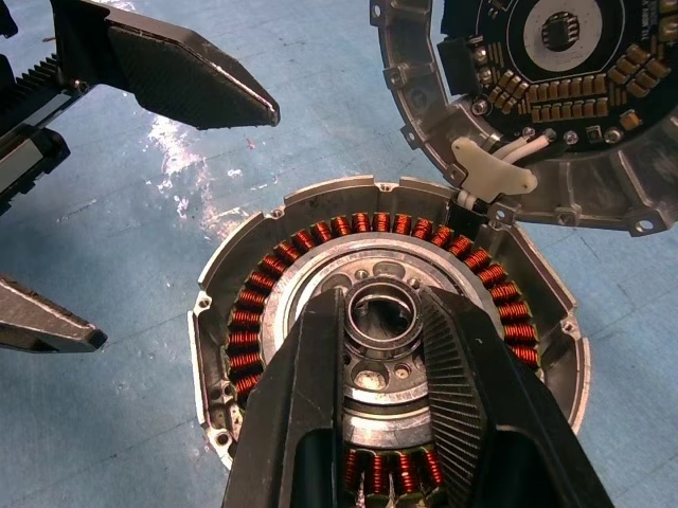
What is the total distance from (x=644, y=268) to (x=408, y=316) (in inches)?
4.00

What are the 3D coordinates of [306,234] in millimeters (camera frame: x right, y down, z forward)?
(-9, -6, 124)

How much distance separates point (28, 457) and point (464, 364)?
0.124 m

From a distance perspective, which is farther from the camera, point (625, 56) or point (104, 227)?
point (104, 227)

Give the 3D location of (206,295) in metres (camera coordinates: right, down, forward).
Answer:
(-0.033, 0.010, 0.107)

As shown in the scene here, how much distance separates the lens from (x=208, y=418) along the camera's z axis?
88 mm

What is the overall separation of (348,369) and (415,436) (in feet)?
0.065

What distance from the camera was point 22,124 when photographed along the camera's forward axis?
0.129 metres

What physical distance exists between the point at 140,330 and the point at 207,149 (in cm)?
8.9

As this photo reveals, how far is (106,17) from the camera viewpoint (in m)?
0.115

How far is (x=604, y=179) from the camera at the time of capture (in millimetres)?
94

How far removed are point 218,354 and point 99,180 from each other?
0.391 ft

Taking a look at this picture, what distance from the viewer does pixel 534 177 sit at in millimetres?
105

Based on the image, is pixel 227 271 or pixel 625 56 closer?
pixel 625 56

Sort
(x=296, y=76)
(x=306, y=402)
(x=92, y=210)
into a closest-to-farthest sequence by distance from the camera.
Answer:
(x=306, y=402) < (x=92, y=210) < (x=296, y=76)

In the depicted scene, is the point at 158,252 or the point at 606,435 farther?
the point at 158,252

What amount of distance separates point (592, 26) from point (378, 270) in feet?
0.230

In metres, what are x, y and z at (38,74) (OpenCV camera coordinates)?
(-0.095, -0.058, 0.132)

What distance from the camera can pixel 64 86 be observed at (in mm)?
134

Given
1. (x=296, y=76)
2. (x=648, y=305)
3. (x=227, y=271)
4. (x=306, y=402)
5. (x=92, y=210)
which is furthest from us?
(x=296, y=76)

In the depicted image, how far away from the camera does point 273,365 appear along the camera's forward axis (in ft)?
0.244

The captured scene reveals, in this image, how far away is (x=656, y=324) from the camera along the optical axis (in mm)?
135

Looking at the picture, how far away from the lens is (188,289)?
147mm
